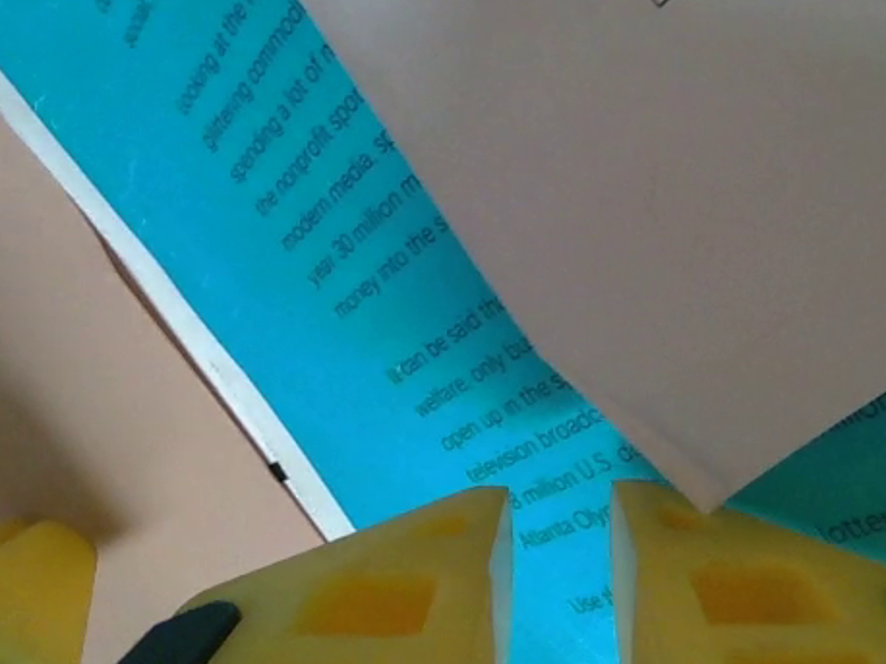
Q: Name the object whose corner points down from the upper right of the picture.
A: A plain pinkish-beige sheet, likely paper
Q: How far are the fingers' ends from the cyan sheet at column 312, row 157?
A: I estimate 5.7 cm.
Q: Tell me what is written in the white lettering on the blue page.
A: The lettering on the blue page is dark rather than white, and it includes words such as "modern media" and "welfare".
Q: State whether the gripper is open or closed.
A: Slightly open
